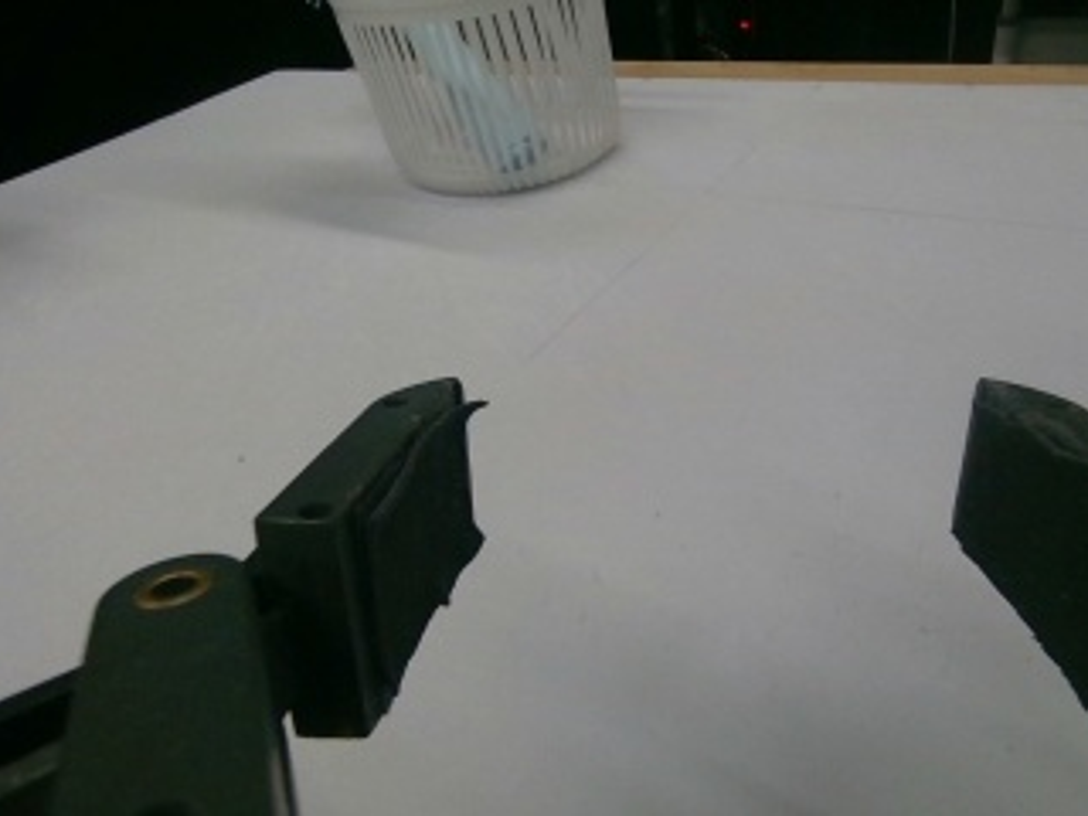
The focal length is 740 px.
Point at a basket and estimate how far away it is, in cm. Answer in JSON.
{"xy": [484, 93], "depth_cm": 32.4}
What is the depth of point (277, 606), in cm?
6.9
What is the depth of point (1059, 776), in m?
0.130
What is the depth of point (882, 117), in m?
0.365
